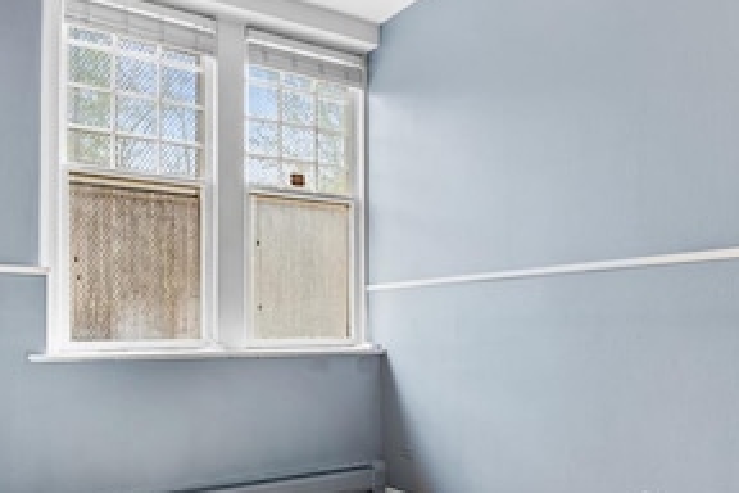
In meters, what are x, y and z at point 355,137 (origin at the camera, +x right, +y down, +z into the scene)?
(-0.09, -0.72, 4.76)

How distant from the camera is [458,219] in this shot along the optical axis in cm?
391

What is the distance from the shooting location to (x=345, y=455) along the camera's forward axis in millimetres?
4244

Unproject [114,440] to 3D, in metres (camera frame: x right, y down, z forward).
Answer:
(-1.32, 1.01, 3.53)

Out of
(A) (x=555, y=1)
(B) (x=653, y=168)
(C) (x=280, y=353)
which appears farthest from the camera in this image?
(C) (x=280, y=353)

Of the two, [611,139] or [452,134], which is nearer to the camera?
[611,139]

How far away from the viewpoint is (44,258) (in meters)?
3.53

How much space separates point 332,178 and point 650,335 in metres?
2.45

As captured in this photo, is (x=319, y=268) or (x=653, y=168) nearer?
(x=653, y=168)

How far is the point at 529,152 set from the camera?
3472 millimetres

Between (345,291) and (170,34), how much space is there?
1856 millimetres

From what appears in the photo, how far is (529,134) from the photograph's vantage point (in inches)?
137

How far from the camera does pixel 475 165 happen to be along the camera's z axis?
12.5ft

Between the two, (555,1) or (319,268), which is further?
(319,268)

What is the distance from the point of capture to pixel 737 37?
8.63ft

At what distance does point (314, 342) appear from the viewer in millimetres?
4392

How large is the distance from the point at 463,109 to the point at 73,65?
2.10 meters

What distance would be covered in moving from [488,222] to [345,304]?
131 cm

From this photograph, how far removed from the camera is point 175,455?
3.68 meters

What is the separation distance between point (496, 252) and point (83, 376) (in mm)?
2215

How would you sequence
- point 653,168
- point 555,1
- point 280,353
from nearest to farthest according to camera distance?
point 653,168
point 555,1
point 280,353

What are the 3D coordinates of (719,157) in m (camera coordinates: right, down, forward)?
(1.32, -0.32, 2.63)

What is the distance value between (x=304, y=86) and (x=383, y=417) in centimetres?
220
